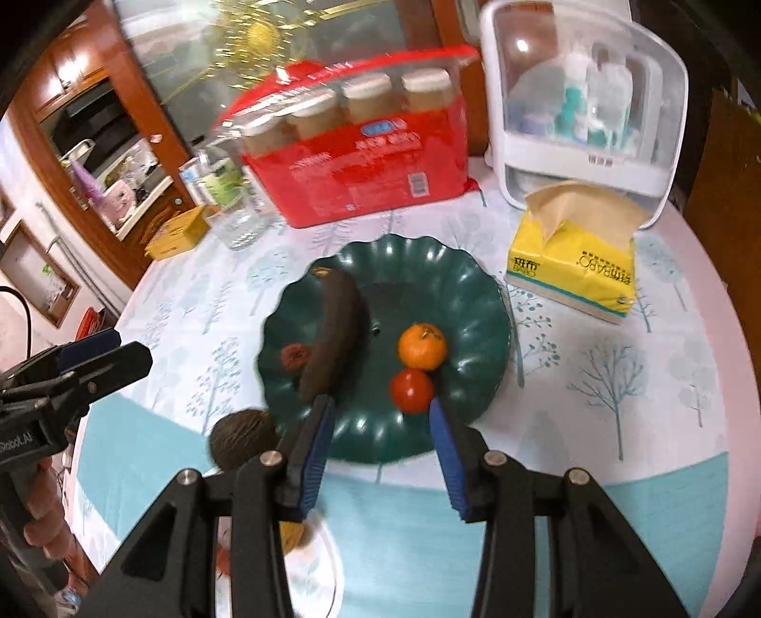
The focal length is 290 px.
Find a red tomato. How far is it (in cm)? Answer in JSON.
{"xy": [410, 387], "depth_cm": 21.7}
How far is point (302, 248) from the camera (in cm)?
39.6
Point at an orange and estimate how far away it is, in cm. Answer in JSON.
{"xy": [421, 344], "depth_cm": 22.9}
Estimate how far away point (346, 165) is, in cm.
32.0
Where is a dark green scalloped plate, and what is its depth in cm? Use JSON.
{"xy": [408, 282], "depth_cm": 30.4}
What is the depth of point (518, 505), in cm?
5.7
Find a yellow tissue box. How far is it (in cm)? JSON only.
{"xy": [571, 249], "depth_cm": 21.6}
